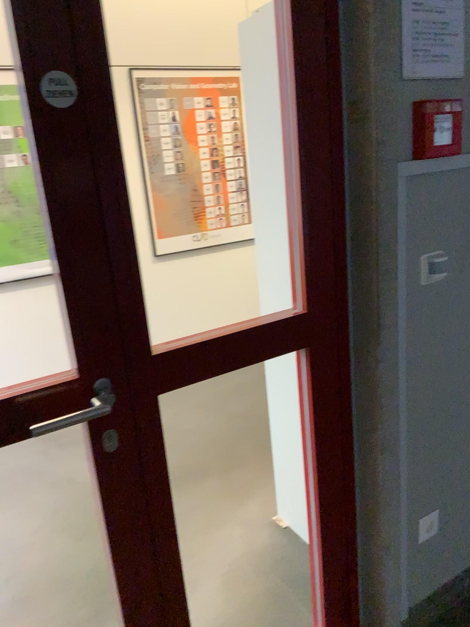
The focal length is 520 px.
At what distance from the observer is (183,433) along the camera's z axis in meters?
2.99

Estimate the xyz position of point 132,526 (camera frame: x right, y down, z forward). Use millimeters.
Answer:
(-218, 471, 1118)

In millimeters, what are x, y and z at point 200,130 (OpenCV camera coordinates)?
(-250, -1330, 3932)

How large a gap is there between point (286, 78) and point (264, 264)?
790 mm

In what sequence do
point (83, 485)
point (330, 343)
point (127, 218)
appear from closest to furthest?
point (127, 218) → point (330, 343) → point (83, 485)

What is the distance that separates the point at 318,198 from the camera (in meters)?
1.22

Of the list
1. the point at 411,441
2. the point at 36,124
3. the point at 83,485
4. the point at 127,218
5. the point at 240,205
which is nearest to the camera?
the point at 36,124

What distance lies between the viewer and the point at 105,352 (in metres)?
1.02

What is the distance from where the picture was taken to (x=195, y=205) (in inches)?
159

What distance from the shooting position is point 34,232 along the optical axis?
348cm

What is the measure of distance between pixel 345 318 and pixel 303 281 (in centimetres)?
19

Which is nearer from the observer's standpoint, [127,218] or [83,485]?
[127,218]

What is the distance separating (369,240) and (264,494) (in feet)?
4.99

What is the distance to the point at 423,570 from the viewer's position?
1672 millimetres

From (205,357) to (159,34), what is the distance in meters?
3.24

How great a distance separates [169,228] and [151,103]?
88 cm

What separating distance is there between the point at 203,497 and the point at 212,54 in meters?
3.07

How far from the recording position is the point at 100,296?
3.25 ft

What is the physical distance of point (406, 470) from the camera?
5.00 ft

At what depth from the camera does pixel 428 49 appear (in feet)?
4.12

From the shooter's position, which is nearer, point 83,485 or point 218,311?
point 83,485

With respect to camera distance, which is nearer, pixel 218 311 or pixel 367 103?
pixel 367 103

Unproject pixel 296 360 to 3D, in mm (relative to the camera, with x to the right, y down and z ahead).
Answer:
(157, 134, 1315)
